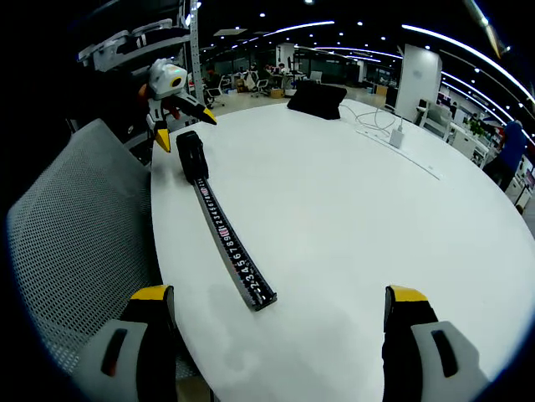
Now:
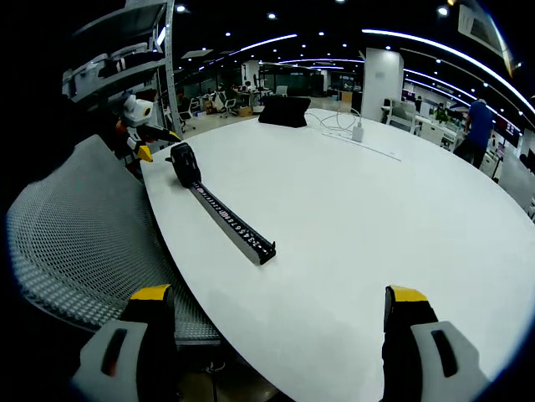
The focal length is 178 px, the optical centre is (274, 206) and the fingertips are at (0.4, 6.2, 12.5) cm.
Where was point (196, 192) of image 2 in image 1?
[199, 192]
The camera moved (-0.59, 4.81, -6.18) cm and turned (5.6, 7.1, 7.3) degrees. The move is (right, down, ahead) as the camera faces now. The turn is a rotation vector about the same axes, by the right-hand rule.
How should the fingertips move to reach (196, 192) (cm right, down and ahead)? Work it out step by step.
In image 1: (199, 192)
Lens distortion: small
Corrected for the turn = (199, 192) rotated by (-5.6, -7.1, -7.3) degrees = (171, 221)
Disparity in y = 221 - 192 = 29 px
Pixels from centre = 221 - 206 = 15 px
Depth = (focal length × move down - pixels from centre × move ahead) / disparity = (178 × 4.81 - 15 × (-6.18)) / 29 = (856.18 - (-92.7)) / 29 = 948.88 / 29 = 32.7 cm
Right of the camera ≈ -15.4 cm
Down from the camera ≈ -2.7 cm
From the fingertips = (right, down, depth) - fingertips = (-15.4, -2.7, 32.7) - (0.4, 6.2, 12.5) = (-15.8, -8.9, 20.2) cm
Between the fingers? no
